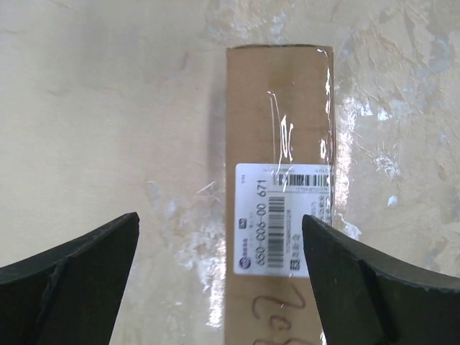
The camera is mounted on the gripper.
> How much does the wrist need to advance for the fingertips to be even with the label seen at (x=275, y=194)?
3.6 centimeters.
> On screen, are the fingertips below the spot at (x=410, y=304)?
No.
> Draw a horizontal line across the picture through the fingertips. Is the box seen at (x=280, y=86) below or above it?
Above.
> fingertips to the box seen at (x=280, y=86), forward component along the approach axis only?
9.0 centimeters.
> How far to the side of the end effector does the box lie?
Right 4.0 centimeters.
